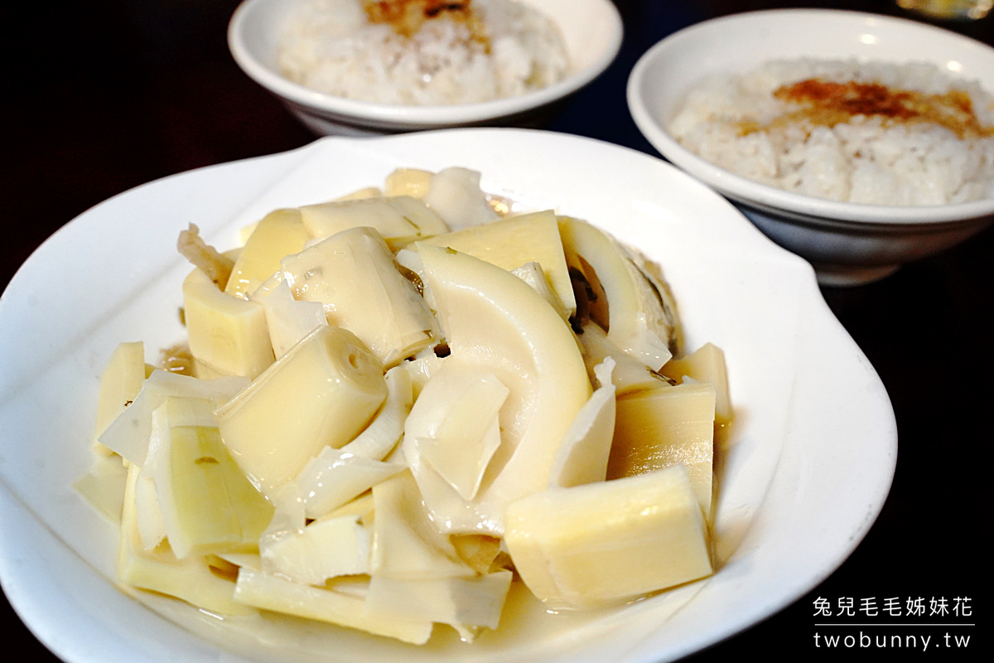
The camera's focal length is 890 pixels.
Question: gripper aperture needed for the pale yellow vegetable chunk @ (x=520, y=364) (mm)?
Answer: 38 millimetres

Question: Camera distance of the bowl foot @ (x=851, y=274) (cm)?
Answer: 31 centimetres

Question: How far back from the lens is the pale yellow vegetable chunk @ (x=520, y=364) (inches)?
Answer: 8 inches

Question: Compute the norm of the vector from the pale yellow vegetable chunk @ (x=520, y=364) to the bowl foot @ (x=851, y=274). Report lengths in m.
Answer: 0.17 metres

